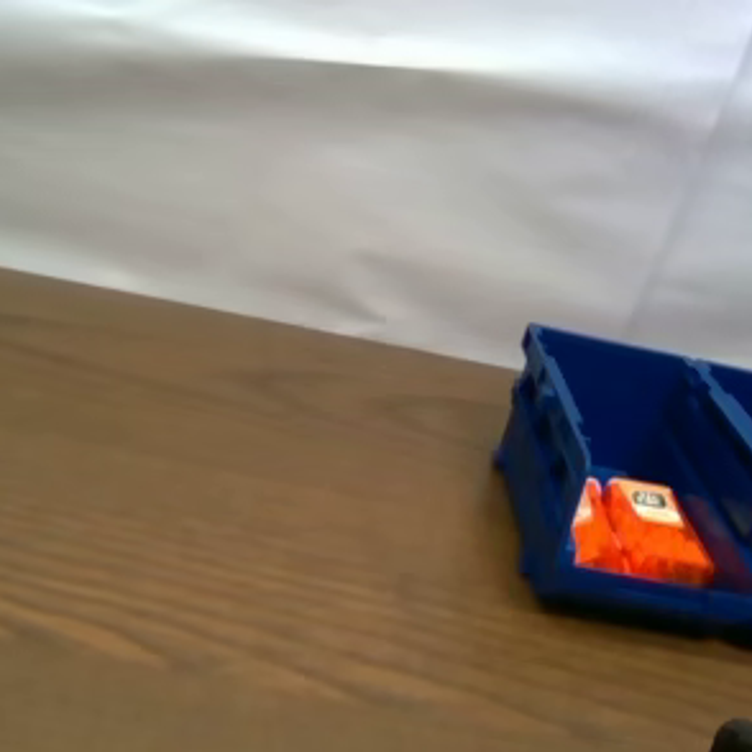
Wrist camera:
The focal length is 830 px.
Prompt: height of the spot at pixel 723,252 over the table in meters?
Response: around 0.119m

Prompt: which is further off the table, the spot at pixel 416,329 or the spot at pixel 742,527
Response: the spot at pixel 742,527

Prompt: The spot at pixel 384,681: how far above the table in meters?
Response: around 0.000m

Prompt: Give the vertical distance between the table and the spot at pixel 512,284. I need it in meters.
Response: around 0.068m

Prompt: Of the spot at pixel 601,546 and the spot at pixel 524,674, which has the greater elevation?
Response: the spot at pixel 601,546

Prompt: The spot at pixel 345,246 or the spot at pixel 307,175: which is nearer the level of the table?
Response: the spot at pixel 345,246

